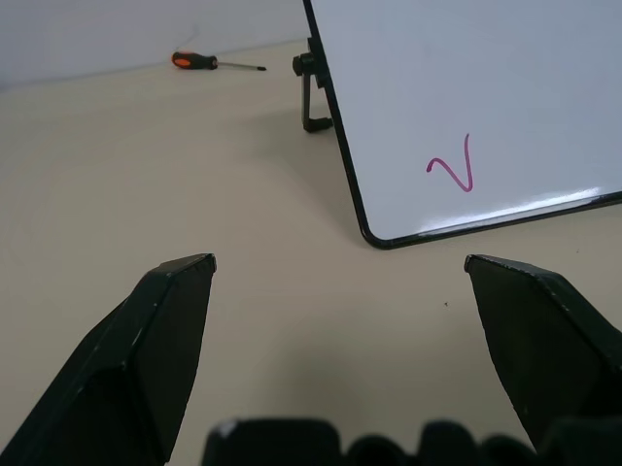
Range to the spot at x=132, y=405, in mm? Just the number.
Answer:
62
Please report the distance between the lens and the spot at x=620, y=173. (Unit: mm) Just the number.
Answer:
223
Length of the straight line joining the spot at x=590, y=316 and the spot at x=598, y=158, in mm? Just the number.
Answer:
210
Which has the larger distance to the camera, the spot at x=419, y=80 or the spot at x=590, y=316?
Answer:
spot at x=419, y=80
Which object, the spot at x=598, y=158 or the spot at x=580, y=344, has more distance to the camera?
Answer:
spot at x=598, y=158
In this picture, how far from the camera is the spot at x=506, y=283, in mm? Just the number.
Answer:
85
